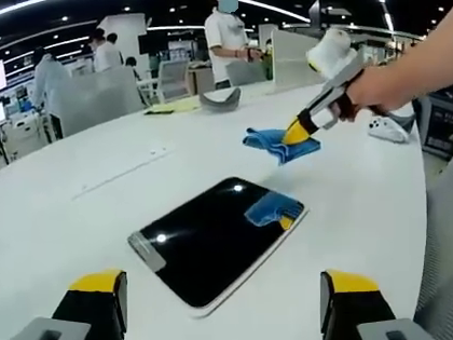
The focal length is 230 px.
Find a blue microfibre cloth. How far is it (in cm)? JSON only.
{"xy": [266, 140], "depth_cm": 34.9}
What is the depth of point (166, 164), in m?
0.515
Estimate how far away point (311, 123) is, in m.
0.316
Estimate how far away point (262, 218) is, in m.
0.322
